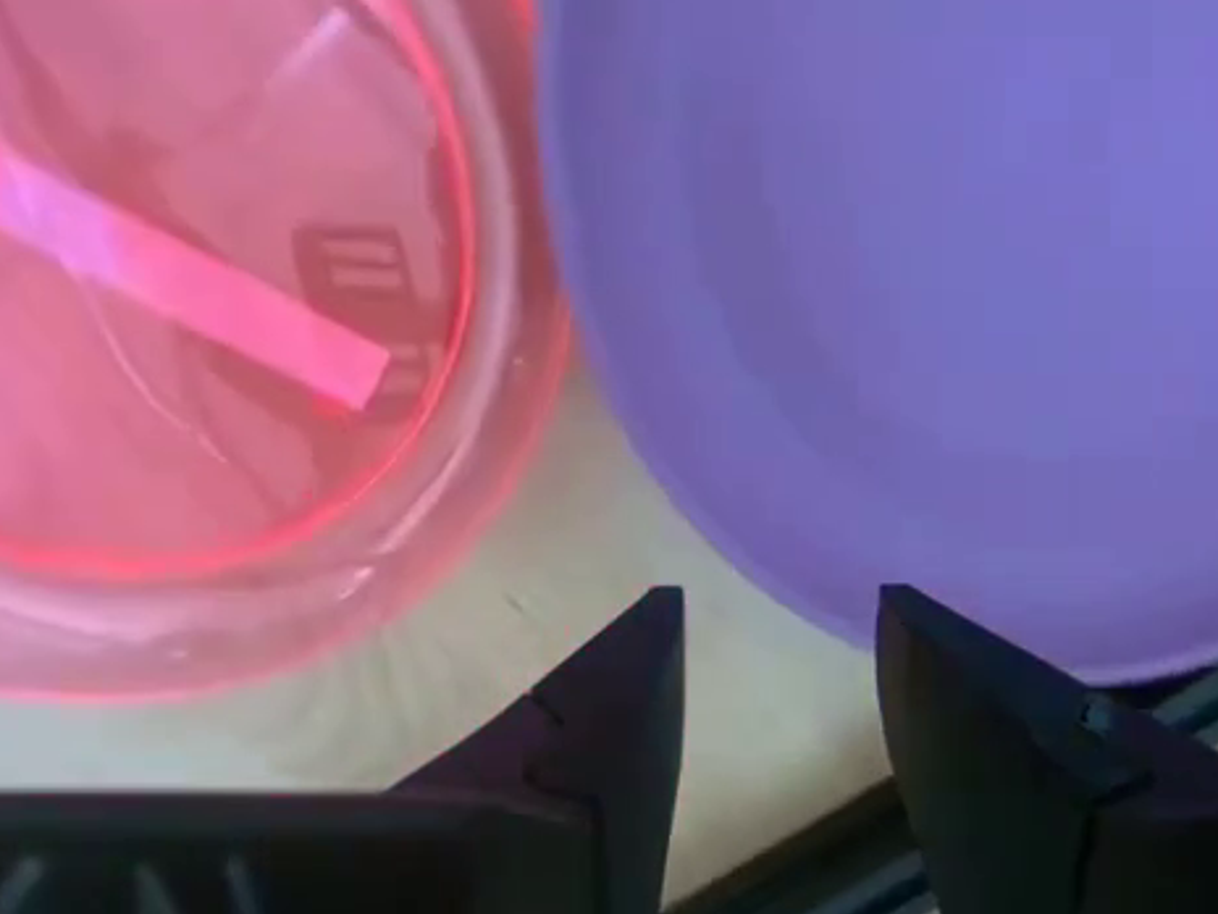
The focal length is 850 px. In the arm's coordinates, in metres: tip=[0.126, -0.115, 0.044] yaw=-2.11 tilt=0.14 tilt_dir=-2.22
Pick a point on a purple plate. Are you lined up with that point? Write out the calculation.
Purple plate: at (1035, 284)
Where the gripper would land: (722, 493)
Gap right in the picture ~ 0.059 m
Gap up in the picture ~ 0.033 m
Picture right, in the arm's axes = (cos(yaw), sin(yaw)) = (cos(-2.11), sin(-2.11)) = (-0.513, -0.858)
Picture up, in the arm's axes = (-sin(yaw), cos(yaw)) = (0.858, -0.513)
Move = gap right * picture right + gap up * picture up = 0.059 * (-0.513, -0.858) + 0.033 * (0.858, -0.513) = (-0.002, -0.068) m
Goal = tip + move = (0.126, -0.115) + (-0.002, -0.068) = (0.124, -0.183) m
Length of the move = sqrt((-0.002)**2 + (-0.068)**2) = 0.068 m
Lined up (within 0.02 m)? 0.068 >= 0.02, so no
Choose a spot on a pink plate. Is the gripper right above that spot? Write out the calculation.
Pink plate: at (140, 337)
Where the gripper would land: (722, 493)
Gap right in the picture ~ -0.095 m
Gap up in the picture ~ 0.027 m
Picture right, in the arm's axes = (cos(yaw), sin(yaw)) = (cos(-2.11), sin(-2.11)) = (-0.513, -0.858)
Picture up, in the arm's axes = (-sin(yaw), cos(yaw)) = (0.858, -0.513)
Move = gap right * picture right + gap up * picture up = -0.095 * (-0.513, -0.858) + 0.027 * (0.858, -0.513) = (0.072, 0.068) m
Goal = tip + move = (0.126, -0.115) + (0.072, 0.068) = (0.198, -0.047) m
Length of the move = sqrt(0.072**2 + 0.068**2) = 0.099 m
Lined up (within 0.02 m)? 0.099 >= 0.02, so no
